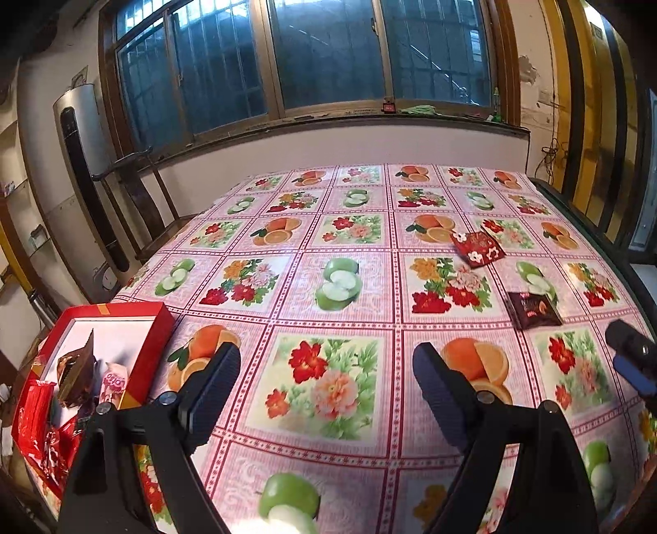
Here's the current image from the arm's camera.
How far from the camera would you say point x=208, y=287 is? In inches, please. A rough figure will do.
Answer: 12
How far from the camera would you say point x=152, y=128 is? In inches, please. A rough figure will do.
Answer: 52
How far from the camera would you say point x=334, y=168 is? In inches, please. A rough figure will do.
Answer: 23
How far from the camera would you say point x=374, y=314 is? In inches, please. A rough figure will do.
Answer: 9
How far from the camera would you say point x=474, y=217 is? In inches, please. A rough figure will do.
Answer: 14
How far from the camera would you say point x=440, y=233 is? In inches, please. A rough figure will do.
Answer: 13
